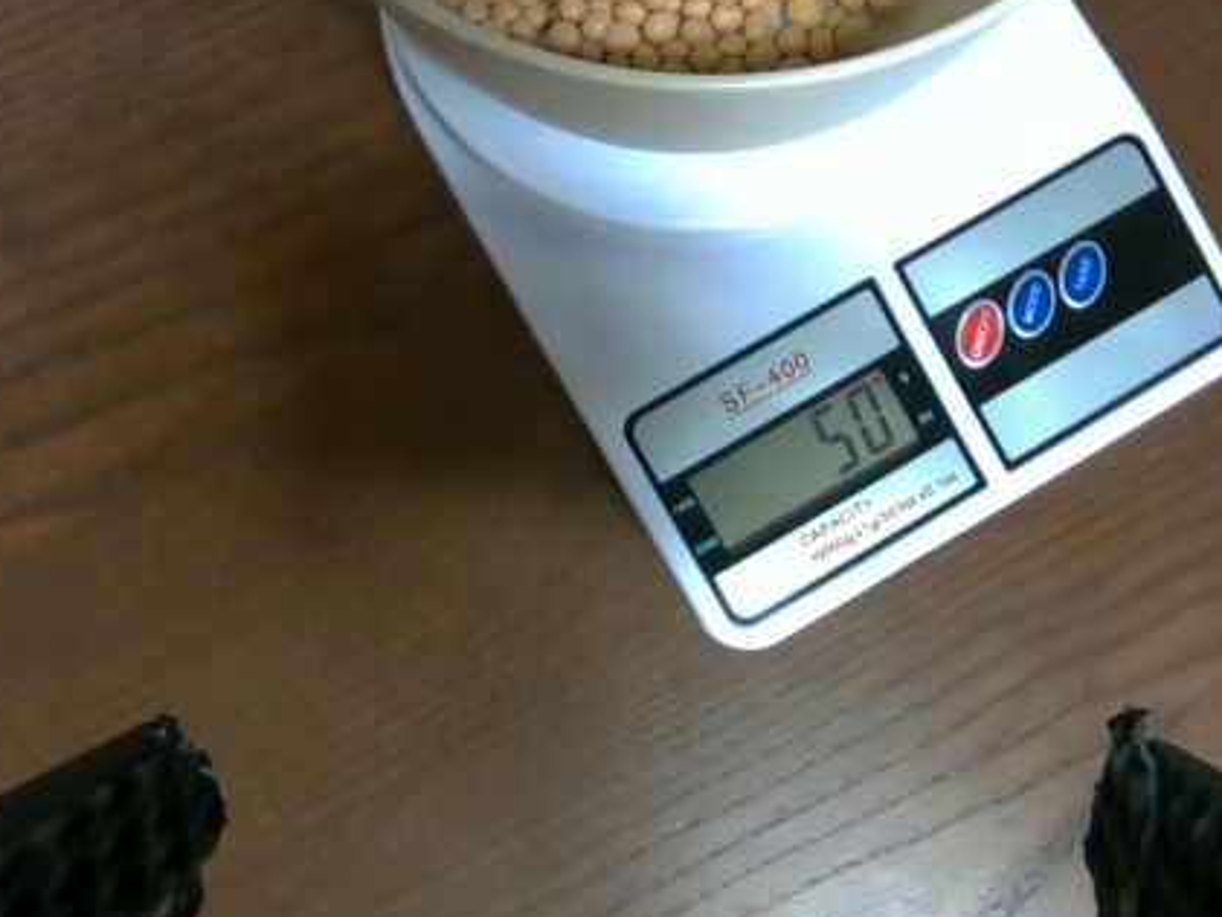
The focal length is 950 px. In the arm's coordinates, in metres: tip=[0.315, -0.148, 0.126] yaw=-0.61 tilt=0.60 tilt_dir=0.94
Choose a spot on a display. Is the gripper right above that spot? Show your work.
Display: pixel (849, 430)
Going straight down, the gripper lands at: (647, 681)
Error right in the picture: about 0.045 m
Error up in the picture: about 0.057 m
Picture right, in the arm's axes = (cos(yaw), sin(yaw)) = (cos(-0.61), sin(-0.61)) = (0.820, -0.573)
Picture up, in the arm's axes = (-sin(yaw), cos(yaw)) = (0.573, 0.820)
Move = error right * picture right + error up * picture up = 0.045 * (0.820, -0.573) + 0.057 * (0.573, 0.820) = (0.070, 0.021) m
Goal = tip + move = (0.315, -0.148) + (0.070, 0.021) = (0.385, -0.127) m
Distance to move = sqrt(0.070^2 + 0.021^2) = 0.073 m
Lined up (within 0.02 m)? 0.073 >= 0.02, so no
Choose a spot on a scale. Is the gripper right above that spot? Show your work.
Scale: pixel (863, 314)
Going straight down, the gripper lands at: (647, 681)
Error right in the picture: about 0.048 m
Error up in the picture: about 0.083 m
Picture right, in the arm's axes = (cos(yaw), sin(yaw)) = (cos(-0.61), sin(-0.61)) = (0.820, -0.573)
Picture up, in the arm's axes = (-sin(yaw), cos(yaw)) = (0.573, 0.820)
Move = error right * picture right + error up * picture up = 0.048 * (0.820, -0.573) + 0.083 * (0.573, 0.820) = (0.087, 0.041) m
Goal = tip + move = (0.315, -0.148) + (0.087, 0.041) = (0.402, -0.107) m
Distance to move = sqrt(0.087^2 + 0.041^2) = 0.096 m
Lined up (within 0.02 m)? 0.096 >= 0.02, so no
